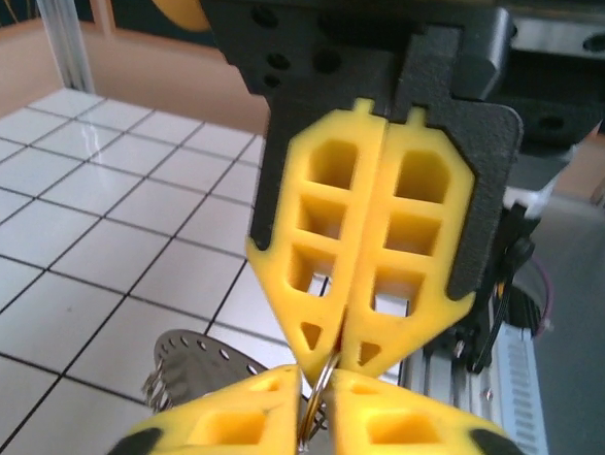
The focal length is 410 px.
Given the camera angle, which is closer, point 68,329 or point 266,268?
point 266,268

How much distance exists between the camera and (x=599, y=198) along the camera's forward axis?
2.163ft

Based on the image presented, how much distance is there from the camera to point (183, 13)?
71.2 centimetres

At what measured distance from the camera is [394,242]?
0.098 meters

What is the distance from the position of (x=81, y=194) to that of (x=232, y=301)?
0.280 m

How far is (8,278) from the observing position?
441mm

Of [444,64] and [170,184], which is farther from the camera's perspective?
[170,184]

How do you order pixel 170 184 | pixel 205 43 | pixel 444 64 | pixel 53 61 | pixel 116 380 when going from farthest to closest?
pixel 53 61
pixel 205 43
pixel 170 184
pixel 116 380
pixel 444 64

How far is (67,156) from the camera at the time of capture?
0.624 m

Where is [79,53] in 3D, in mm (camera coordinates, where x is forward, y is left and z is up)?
(806, 435, 340)

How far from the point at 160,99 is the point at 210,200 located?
1.192 feet

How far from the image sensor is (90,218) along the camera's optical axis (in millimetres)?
526

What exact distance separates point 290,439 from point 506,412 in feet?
1.319

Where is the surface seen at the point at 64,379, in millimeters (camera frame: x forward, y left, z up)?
(364, 214, -136)

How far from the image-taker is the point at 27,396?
349 millimetres

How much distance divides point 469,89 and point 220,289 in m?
0.409

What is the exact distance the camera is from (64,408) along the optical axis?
345 millimetres
